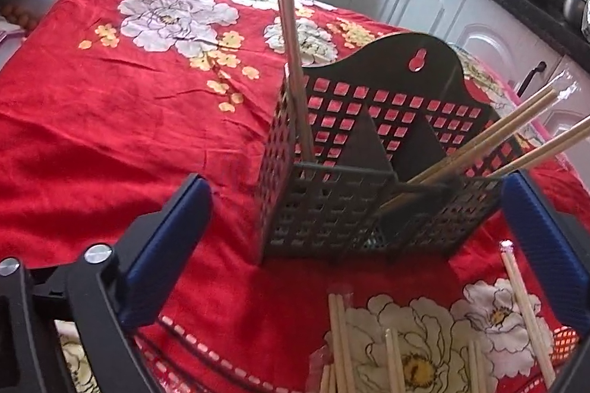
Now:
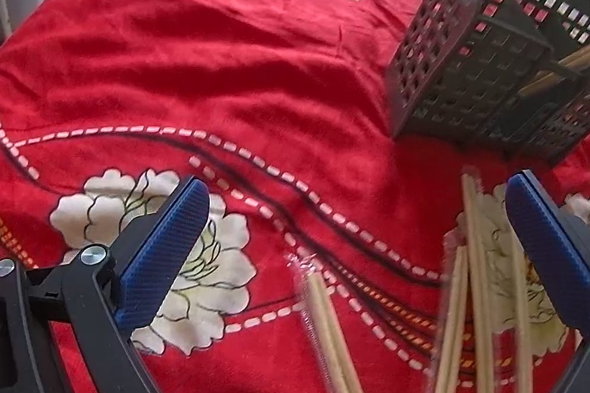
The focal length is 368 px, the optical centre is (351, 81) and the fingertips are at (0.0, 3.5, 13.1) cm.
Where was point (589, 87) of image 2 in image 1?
[462, 192]
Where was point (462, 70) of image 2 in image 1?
[302, 207]
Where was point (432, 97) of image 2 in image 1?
[283, 229]
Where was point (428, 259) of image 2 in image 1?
[292, 379]
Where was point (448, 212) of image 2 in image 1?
[314, 333]
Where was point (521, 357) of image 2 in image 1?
out of view
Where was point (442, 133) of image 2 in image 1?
[308, 253]
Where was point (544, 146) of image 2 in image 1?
[432, 244]
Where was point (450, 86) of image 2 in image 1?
[296, 219]
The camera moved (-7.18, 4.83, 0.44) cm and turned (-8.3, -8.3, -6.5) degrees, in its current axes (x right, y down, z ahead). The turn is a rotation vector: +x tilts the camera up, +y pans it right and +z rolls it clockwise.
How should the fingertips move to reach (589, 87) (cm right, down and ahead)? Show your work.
Match in image 1: (462, 192)
Lens distortion: too large to triangulate
Depth by eye: about 22.6 cm
Right of the camera: about 17.3 cm
Down from the camera: about 0.5 cm
From the fingertips = (right, down, depth) - fingertips = (17.3, 0.5, 22.6) - (0.0, 3.5, 13.1) = (17.3, -3.0, 9.5) cm
Is that point where the fingertips would close? no
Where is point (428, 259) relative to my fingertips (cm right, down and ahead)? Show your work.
Match in image 1: (292, 379)
Lens distortion: too large to triangulate
Depth by eye: about 18.8 cm
Right of the camera: about 4.4 cm
Down from the camera: about 10.1 cm
From the fingertips = (right, down, depth) - fingertips = (4.4, 10.1, 18.8) - (0.0, 3.5, 13.1) = (4.4, 6.6, 5.7) cm
Is that point where the fingertips would close? no
